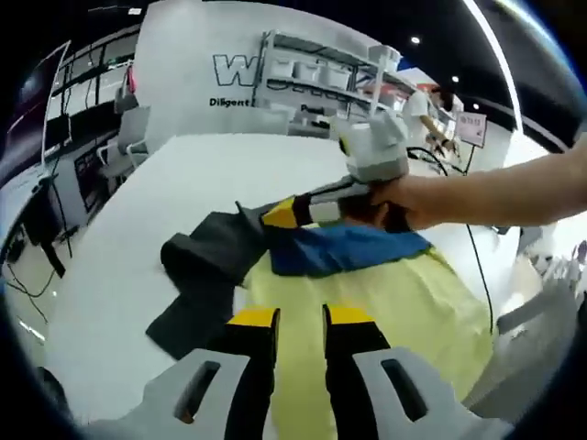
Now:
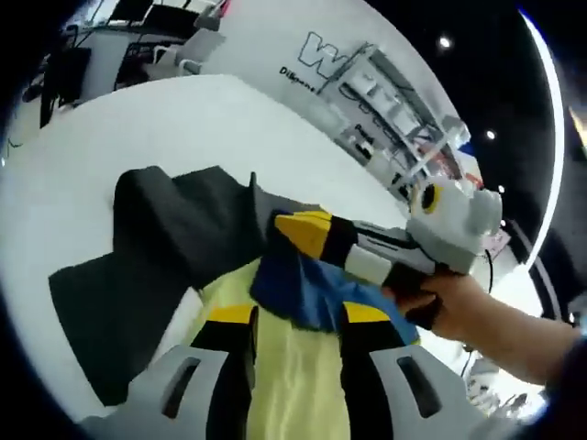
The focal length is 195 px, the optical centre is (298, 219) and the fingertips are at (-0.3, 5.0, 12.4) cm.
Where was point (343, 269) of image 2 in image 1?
[315, 222]
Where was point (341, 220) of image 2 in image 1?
[301, 196]
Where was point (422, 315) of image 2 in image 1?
[395, 222]
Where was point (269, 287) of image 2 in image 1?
[283, 261]
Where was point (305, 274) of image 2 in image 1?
[299, 240]
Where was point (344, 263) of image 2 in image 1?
[312, 219]
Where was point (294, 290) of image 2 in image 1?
[300, 255]
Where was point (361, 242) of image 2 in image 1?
[313, 201]
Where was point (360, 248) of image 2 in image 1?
[313, 205]
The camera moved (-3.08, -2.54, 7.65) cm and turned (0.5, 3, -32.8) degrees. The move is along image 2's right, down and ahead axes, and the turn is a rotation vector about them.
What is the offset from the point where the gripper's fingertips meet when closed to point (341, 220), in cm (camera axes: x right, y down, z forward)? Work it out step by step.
Match in image 1: (301, 196)
Lens distortion: small
Corrected for the turn = (301, 196) rotated by (-0.5, -3, 32.8) degrees = (303, 200)
Parallax in x = 303 - 341 = -38 px
Pixels from centre = 303 - 298 = 5 px
Depth = (focal length * move right - pixels from centre * move ahead) / parallax = (195 * (-3.08) - 5 * 7.65) / (-38) = (-600.6 - 38.25) / (-38) = -638.85 / (-38) = 16.8 cm
Right of the camera = (x - centre x) * depth / focal length = (341 - 298) * 16.8 / 195 = 3.7 cm
Down from the camera = (y - centre y) * depth / focal length = (220 - 219) * 16.8 / 195 = 0.1 cm
Offset = (right, down, depth) - fingertips = (3.7, 0.1, 16.8) - (-0.3, 5.0, 12.4) = (4.0, -4.9, 4.4) cm
Is that point where the fingertips would close? no
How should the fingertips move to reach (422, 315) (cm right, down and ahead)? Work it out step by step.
Match in image 1: (395, 222)
Lens distortion: too large to triangulate
Estimated depth ~ 14.3 cm
Right of the camera ~ 12.0 cm
Down from the camera ~ 9.3 cm
Offset = (right, down, depth) - fingertips = (12.0, 9.3, 14.3) - (-0.3, 5.0, 12.4) = (12.3, 4.3, 1.9) cm
Is that point where the fingertips would close? no
